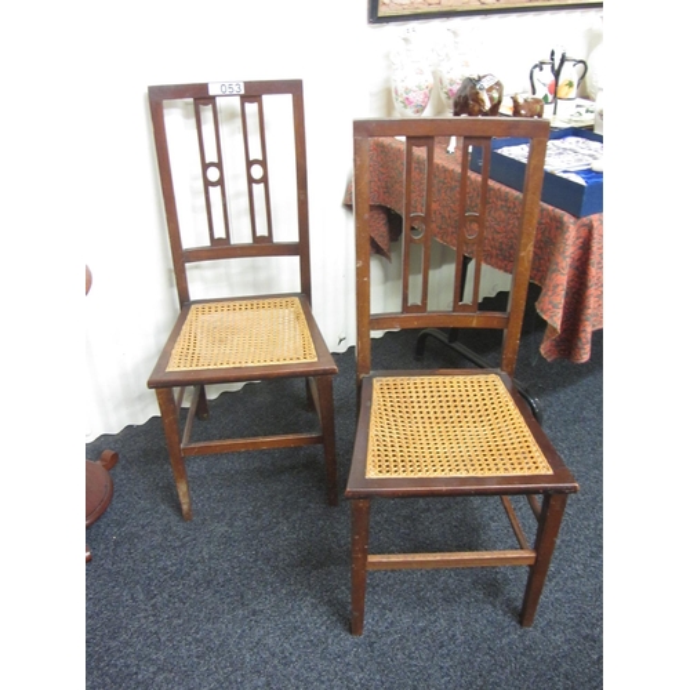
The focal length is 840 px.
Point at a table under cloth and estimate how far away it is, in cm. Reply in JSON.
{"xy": [551, 249], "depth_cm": 186.0}
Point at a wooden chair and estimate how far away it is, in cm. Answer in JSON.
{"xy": [449, 403], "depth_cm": 170.3}
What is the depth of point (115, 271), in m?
2.07
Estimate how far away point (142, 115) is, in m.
1.94
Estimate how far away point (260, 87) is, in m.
1.88
